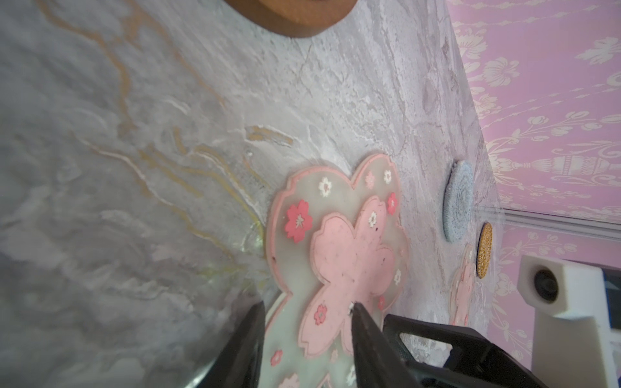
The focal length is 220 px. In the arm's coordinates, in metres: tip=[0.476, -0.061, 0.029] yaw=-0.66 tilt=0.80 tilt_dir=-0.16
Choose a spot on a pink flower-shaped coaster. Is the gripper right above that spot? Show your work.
Pink flower-shaped coaster: at (339, 242)
Spot straight below the gripper: (284, 300)
Error right in the picture ≈ 0.041 m
Error up in the picture ≈ 0.018 m
Picture right, in the arm's axes = (cos(yaw), sin(yaw)) = (cos(-0.66), sin(-0.66)) = (0.790, -0.613)
Picture up, in the arm's axes = (-sin(yaw), cos(yaw)) = (0.613, 0.790)
Move = error right * picture right + error up * picture up = 0.041 * (0.790, -0.613) + 0.018 * (0.613, 0.790) = (0.043, -0.011) m
New position = tip + move = (0.476, -0.061) + (0.043, -0.011) = (0.519, -0.072) m
Length of the move = sqrt(0.043^2 + (-0.011)^2) = 0.044 m
Lined up (within 0.02 m)? 0.044 >= 0.02, so no
